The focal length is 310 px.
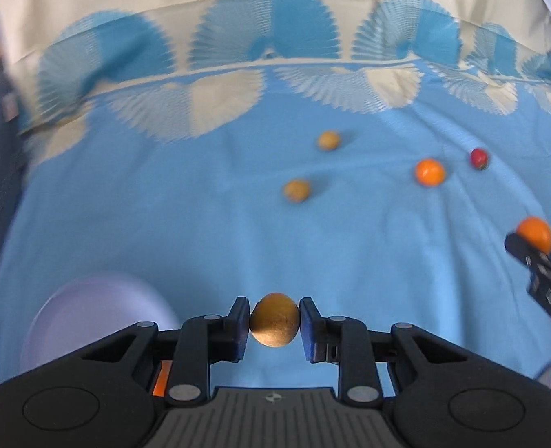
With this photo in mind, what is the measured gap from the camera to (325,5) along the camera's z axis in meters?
0.430

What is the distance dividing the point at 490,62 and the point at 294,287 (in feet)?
2.376

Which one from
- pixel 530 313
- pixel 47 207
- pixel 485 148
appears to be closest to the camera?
pixel 530 313

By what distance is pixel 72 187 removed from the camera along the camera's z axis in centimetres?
36.0

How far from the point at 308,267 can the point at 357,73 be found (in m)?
0.372

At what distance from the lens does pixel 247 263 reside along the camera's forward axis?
0.314m

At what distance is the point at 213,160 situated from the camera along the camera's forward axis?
38.6 cm

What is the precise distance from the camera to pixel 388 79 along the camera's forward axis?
1.500 feet

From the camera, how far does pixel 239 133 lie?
1.347ft

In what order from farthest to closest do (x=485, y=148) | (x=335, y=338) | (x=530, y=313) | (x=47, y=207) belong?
(x=485, y=148) → (x=47, y=207) → (x=530, y=313) → (x=335, y=338)

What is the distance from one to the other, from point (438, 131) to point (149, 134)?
44.0 cm

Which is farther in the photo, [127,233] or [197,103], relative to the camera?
[197,103]

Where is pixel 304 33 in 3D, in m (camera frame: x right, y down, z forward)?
(0.051, -0.339, 0.463)

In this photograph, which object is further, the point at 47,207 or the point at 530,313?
the point at 47,207

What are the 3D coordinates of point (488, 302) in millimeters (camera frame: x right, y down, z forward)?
(245, 88, 277)

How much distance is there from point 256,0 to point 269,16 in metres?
0.039

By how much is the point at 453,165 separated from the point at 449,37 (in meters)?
0.333

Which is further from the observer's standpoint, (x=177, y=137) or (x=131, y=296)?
(x=177, y=137)

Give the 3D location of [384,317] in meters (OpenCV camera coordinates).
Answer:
(0.109, 0.093, 0.278)

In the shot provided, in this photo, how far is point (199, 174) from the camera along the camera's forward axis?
37.4 centimetres

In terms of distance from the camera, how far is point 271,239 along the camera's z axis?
0.328 meters

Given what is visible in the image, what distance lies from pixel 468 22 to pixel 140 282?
76.2cm

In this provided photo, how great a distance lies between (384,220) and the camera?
1.109ft
